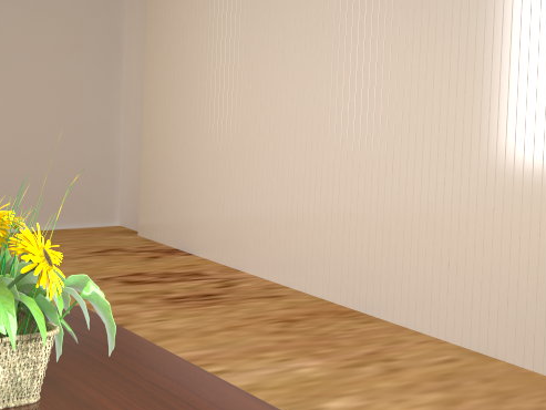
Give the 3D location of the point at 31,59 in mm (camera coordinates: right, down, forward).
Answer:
(-1665, -1009, 6801)

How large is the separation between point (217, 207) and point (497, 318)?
2311 millimetres

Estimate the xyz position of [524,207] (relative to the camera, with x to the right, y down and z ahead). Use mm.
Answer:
(1032, 12, 3990)

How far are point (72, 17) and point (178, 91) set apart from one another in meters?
1.14

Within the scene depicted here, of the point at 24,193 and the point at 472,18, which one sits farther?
the point at 24,193

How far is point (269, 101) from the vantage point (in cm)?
550

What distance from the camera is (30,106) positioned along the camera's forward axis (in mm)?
6847

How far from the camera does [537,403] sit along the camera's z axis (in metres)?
3.61

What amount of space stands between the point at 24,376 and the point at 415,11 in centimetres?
361

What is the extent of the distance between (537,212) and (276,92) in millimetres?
1958

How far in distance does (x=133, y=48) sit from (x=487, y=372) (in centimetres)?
404

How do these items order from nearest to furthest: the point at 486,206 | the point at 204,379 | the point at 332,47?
the point at 204,379
the point at 486,206
the point at 332,47

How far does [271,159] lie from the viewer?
18.1 ft

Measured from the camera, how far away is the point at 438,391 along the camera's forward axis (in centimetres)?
372

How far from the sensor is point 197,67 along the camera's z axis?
20.2ft

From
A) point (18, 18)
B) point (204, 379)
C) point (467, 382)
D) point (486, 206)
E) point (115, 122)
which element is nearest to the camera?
point (204, 379)

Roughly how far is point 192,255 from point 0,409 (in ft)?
16.8

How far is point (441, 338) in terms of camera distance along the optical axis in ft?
14.6

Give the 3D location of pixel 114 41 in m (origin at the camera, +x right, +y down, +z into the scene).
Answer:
(-1.15, -1.19, 7.12)

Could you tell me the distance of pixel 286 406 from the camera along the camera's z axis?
352 cm

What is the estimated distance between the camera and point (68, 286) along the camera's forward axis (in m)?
1.22

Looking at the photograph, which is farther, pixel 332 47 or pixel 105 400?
pixel 332 47

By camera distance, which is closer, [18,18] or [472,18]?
[472,18]
